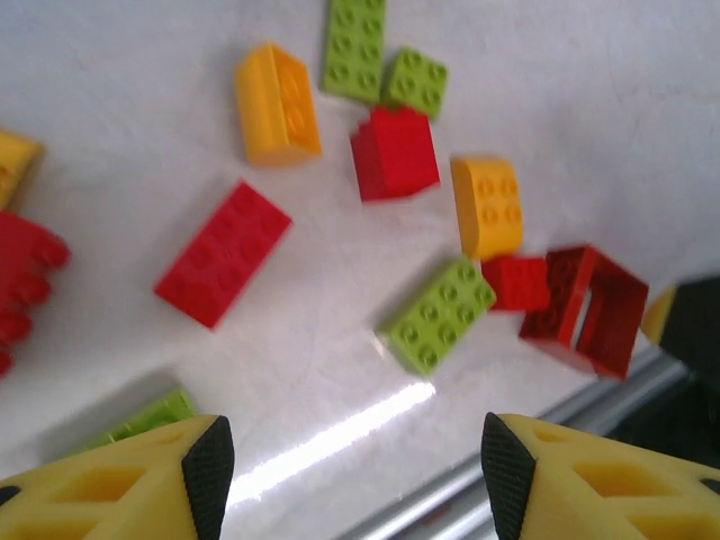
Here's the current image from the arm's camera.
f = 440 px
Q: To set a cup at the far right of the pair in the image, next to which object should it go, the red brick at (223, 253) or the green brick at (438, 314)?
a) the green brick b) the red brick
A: a
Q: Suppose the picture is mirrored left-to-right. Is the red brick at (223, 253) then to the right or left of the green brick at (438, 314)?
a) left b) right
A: b
